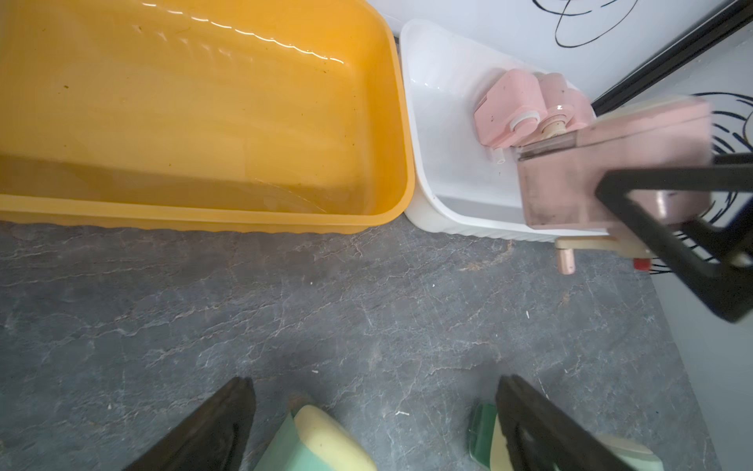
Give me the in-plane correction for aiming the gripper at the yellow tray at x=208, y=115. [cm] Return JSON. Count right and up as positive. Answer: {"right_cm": -16.0, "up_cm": 7.3}
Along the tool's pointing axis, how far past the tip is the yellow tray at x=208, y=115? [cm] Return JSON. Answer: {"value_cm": 21.4}
